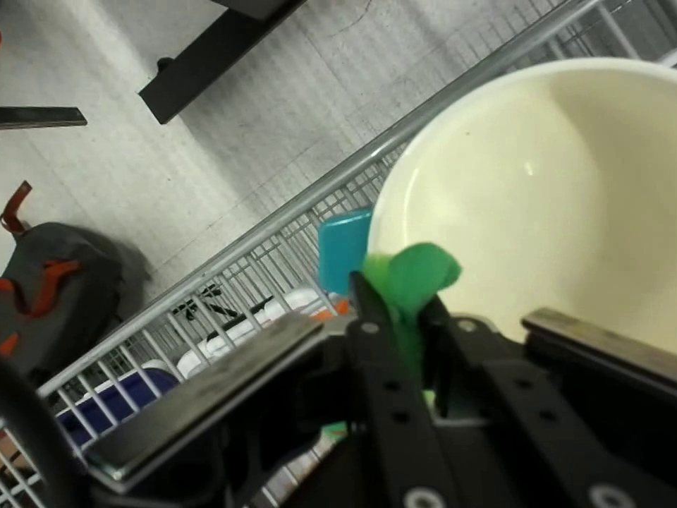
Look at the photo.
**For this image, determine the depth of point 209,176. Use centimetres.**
105.8 cm.

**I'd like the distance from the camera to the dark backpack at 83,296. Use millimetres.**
946 mm.

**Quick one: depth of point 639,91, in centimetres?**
15.7 cm.

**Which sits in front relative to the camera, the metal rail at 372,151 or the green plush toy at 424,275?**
The green plush toy.

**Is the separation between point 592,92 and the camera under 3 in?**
No.

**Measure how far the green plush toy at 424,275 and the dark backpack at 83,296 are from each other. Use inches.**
37.3 in.

